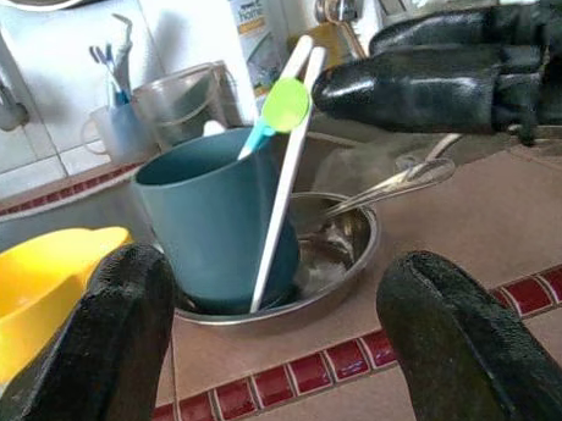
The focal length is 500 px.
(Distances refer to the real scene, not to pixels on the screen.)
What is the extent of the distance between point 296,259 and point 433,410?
20.6 centimetres

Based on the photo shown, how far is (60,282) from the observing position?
24.5 centimetres

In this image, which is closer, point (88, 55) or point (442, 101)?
point (442, 101)

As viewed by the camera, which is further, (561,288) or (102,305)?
(561,288)

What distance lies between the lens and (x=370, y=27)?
2.299ft

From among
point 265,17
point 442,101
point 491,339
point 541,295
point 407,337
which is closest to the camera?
point 491,339

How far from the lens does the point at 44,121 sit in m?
0.69

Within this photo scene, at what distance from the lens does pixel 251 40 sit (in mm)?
632

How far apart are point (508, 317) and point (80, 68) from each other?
711 mm

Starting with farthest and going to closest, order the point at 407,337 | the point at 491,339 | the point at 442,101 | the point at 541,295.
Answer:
the point at 541,295
the point at 442,101
the point at 407,337
the point at 491,339

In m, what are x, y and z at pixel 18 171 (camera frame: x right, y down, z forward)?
(-0.389, -0.059, 0.705)

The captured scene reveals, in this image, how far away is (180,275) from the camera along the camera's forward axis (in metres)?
0.28

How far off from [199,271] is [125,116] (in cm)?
44.8

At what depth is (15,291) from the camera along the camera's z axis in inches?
12.43

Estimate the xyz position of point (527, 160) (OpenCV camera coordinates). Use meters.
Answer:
(0.180, -0.036, 0.379)

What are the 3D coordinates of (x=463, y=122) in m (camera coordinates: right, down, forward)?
(0.060, -0.029, 0.171)

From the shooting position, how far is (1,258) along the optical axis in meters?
0.32

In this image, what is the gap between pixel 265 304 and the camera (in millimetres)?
273

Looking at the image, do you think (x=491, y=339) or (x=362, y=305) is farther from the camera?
(x=362, y=305)

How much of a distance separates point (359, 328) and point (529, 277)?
0.09 meters

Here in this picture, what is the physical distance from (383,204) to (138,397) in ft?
1.04

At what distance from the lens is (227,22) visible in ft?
2.03

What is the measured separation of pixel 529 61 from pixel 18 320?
241mm
